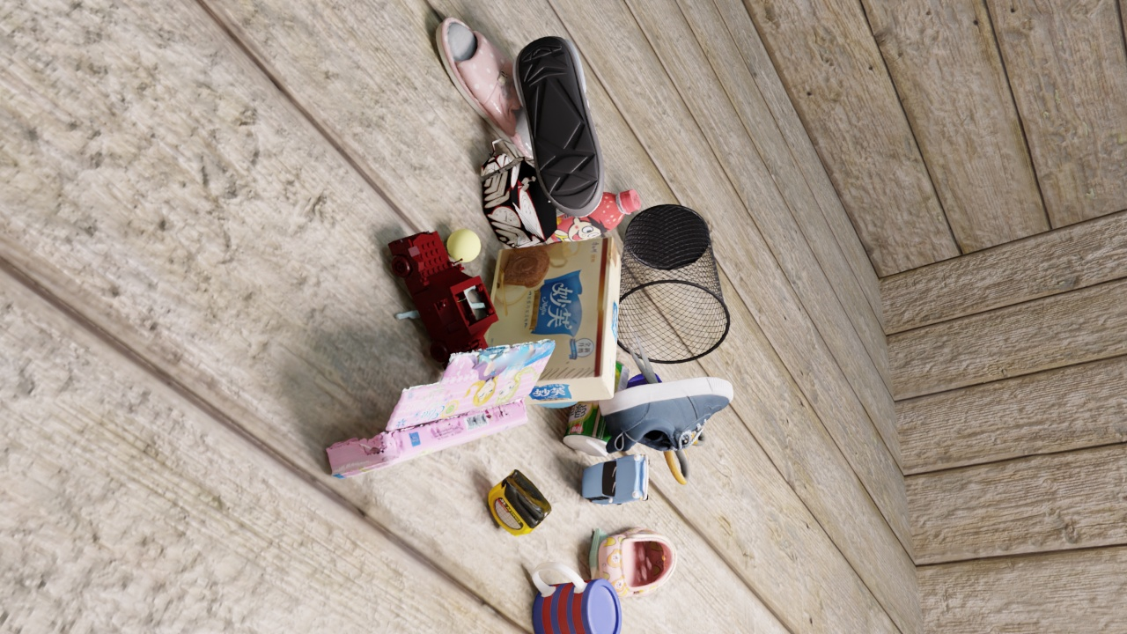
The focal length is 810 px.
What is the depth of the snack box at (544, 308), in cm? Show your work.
Edges: (553, 243), (553, 407)
Actual size across the view: about 20.0 cm
Size in the image = 407 - 243 = 164 px
Depth = focal length * actual size / size in the image = 810 * 20.0 / 164 = 98.8 cm
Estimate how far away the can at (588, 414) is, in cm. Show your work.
Edges: (617, 362), (591, 455)
Actual size across the view: about 13.1 cm
Size in the image = sqrt((617 - 591)^2 + (455 - 362)^2) = 97 px
Depth = focal length * actual size / size in the image = 810 * 13.1 / 97 = 109.4 cm
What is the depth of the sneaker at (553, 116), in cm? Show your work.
Edges: (538, 38), (579, 217)
Actual size across the view: about 25.6 cm
Size in the image = sqrt((579 - 538)^2 + (217 - 38)^2) = 184 px
Depth = focal length * actual size / size in the image = 810 * 25.6 / 184 = 112.7 cm
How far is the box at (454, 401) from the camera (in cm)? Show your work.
Edges: (326, 449), (535, 384)
Actual size across the view: about 21.5 cm
Size in the image = sqrt((535 - 326)^2 + (449 - 384)^2) = 219 px
Depth = focal length * actual size / size in the image = 810 * 21.5 / 219 = 79.5 cm
